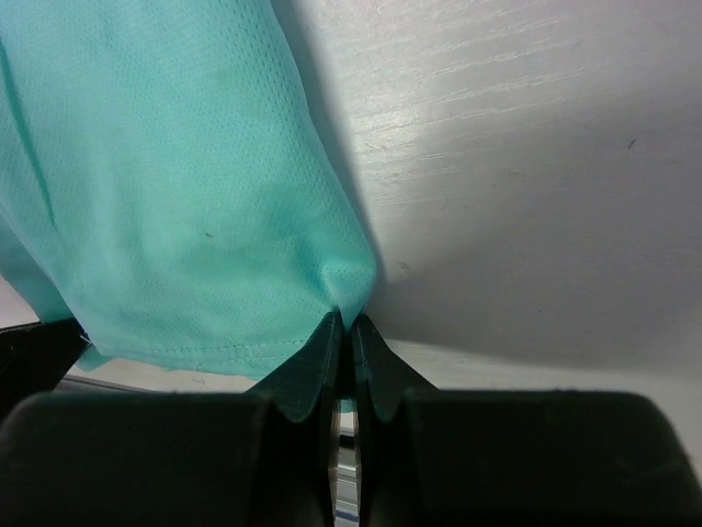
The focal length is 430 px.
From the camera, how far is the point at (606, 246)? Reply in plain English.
Around 95 mm.
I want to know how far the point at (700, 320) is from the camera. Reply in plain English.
Somewhere near 96 mm.
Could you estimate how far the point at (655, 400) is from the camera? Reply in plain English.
Around 116 mm.
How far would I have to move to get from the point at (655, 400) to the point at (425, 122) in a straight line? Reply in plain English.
Somewhere around 98 mm.
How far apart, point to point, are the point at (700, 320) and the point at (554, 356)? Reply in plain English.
It's about 35 mm.
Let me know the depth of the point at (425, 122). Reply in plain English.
Close to 94 mm.
